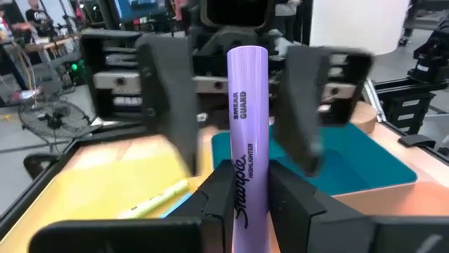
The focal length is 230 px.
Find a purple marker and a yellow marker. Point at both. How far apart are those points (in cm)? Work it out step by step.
Purple marker: pixel (248, 56), depth ≈ 8.6 cm
Yellow marker: pixel (150, 204), depth ≈ 34.3 cm
Gap across the image ≈ 18.8 cm
Depth gap = 34.3 − 8.6 = 25.7 cm
Total distance = √(gap across the image² + depth gap²) = √(18.8² + 25.7²) = 31.8 cm
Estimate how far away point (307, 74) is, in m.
0.12
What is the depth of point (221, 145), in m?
0.42
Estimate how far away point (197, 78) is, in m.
0.15
